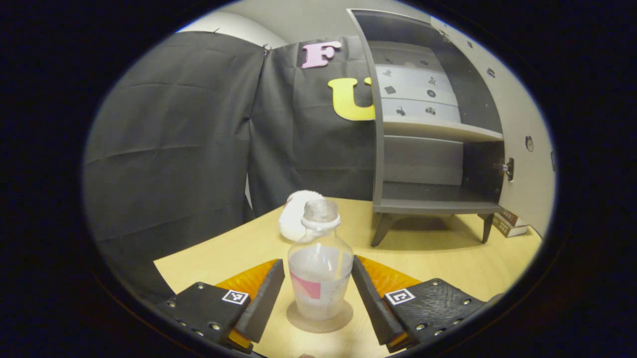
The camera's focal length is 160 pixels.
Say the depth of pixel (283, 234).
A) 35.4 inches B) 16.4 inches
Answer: B
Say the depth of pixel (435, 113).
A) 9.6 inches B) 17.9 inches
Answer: B
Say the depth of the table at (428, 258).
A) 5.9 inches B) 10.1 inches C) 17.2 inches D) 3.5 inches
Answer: B
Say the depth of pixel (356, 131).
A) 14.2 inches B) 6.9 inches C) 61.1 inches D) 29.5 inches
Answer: D
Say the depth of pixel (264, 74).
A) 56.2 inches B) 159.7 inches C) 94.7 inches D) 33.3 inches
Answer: D
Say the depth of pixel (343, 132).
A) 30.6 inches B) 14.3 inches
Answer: A
